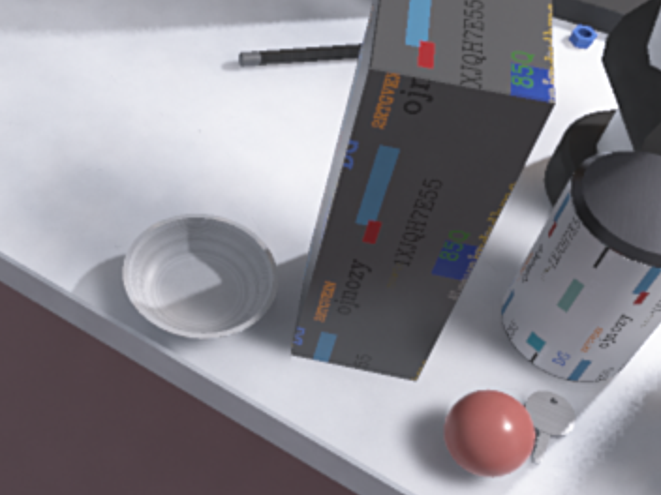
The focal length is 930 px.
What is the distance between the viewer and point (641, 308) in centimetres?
46.9

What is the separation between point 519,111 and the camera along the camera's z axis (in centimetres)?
35.8

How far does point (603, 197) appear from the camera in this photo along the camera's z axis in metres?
0.460

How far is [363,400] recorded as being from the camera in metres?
0.494

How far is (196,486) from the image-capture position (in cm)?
143.0

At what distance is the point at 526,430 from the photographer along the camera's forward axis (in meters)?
0.457
